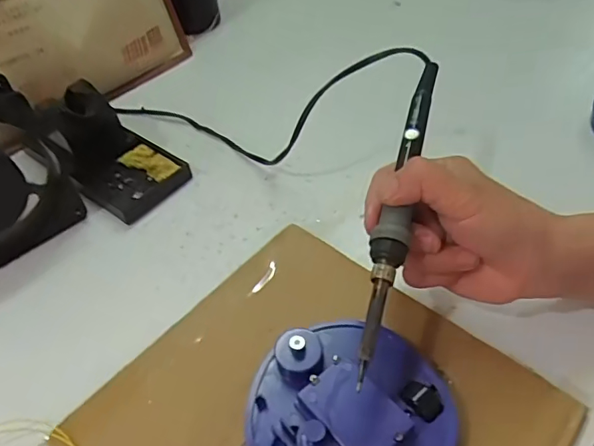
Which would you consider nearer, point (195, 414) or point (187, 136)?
point (195, 414)

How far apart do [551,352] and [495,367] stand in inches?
1.62

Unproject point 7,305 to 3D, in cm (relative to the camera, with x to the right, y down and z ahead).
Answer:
(-21.0, 6.0, 36.8)

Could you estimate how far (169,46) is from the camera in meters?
0.564

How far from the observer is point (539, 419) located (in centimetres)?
28.7

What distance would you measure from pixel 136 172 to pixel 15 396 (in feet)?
0.642

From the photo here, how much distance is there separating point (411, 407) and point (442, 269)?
0.079m

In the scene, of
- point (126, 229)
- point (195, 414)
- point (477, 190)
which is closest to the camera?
point (477, 190)

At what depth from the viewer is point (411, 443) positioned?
0.265 m

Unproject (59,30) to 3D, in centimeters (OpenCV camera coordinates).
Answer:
(-22.0, -17.7, 47.0)

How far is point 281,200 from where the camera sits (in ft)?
1.359

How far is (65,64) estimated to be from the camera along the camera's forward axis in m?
0.482

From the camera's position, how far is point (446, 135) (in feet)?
1.557

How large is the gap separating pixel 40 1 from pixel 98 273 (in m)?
0.255

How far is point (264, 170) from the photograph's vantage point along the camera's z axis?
1.444 ft

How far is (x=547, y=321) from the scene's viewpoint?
33.3 centimetres

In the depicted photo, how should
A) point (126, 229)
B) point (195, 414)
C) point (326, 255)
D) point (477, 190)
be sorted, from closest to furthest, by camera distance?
point (477, 190), point (195, 414), point (326, 255), point (126, 229)

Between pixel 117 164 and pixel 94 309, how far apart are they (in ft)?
0.461

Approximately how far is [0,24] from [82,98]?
0.101 meters

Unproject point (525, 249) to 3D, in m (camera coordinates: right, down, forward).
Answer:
(0.124, 0.015, 0.274)

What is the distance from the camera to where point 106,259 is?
382 millimetres

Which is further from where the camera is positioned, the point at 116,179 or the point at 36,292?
the point at 116,179

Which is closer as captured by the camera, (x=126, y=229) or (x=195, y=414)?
(x=195, y=414)
